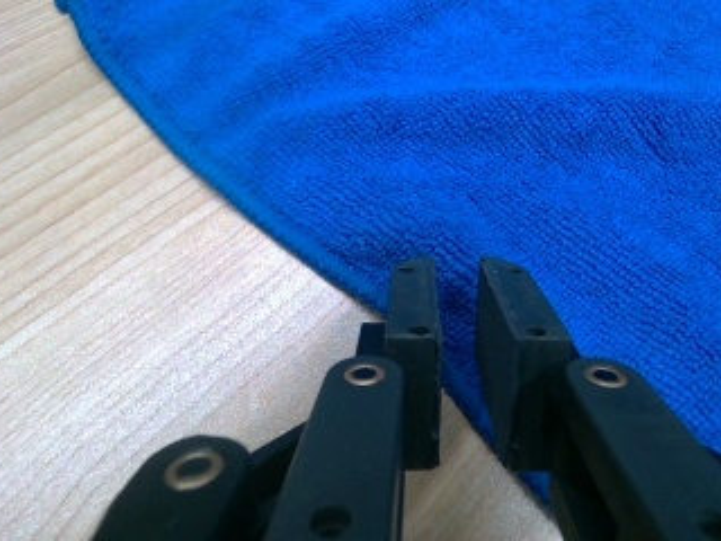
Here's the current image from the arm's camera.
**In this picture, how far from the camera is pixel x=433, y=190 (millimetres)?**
I'd estimate 162 millimeters.

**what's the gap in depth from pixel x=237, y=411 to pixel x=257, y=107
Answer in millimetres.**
It's 43 millimeters farther away.

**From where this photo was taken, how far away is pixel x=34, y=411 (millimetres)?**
Roughly 134 millimeters from the viewpoint.

